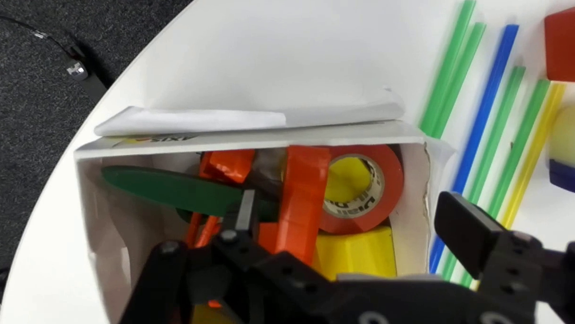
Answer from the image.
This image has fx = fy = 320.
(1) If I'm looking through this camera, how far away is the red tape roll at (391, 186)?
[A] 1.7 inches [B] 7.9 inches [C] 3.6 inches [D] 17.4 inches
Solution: [B]
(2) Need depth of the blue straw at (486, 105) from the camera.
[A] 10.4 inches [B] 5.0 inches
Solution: [A]
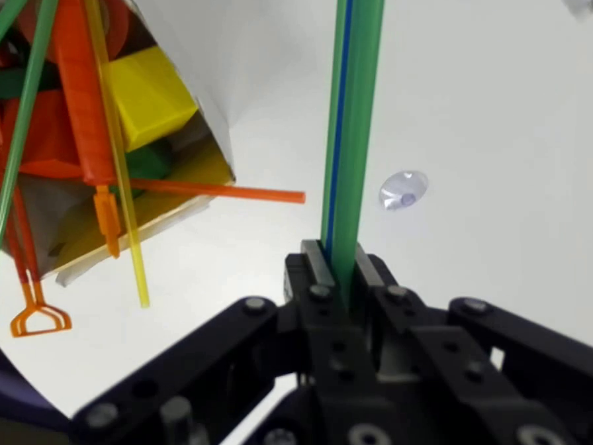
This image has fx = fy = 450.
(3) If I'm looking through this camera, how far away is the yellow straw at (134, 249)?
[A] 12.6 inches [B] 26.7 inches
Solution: [A]
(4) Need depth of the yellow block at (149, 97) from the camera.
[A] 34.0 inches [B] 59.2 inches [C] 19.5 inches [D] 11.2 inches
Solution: [D]
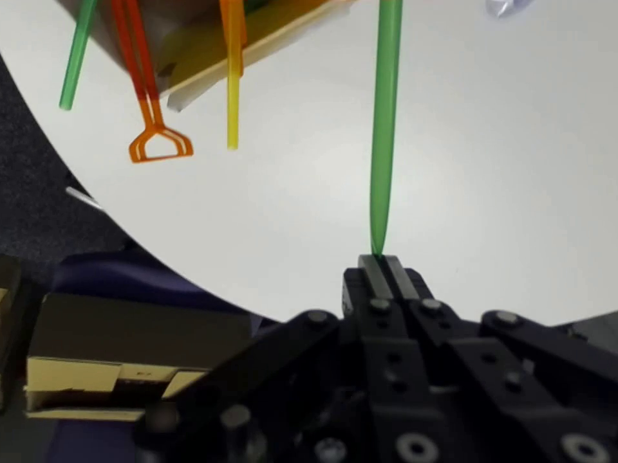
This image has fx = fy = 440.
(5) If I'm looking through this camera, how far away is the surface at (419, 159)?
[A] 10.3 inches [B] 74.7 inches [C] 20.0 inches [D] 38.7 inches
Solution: [C]
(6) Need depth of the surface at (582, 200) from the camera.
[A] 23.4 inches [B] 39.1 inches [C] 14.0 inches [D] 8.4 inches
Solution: [A]
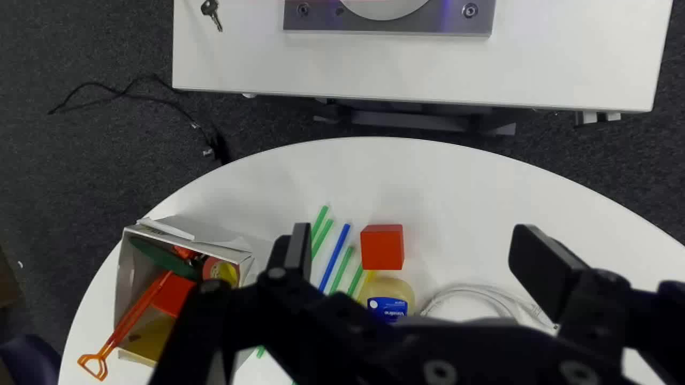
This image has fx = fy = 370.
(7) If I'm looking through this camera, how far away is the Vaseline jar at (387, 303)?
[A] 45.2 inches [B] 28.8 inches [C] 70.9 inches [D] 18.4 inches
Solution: [D]
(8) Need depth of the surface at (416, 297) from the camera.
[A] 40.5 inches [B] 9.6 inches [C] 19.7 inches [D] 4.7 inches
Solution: [C]
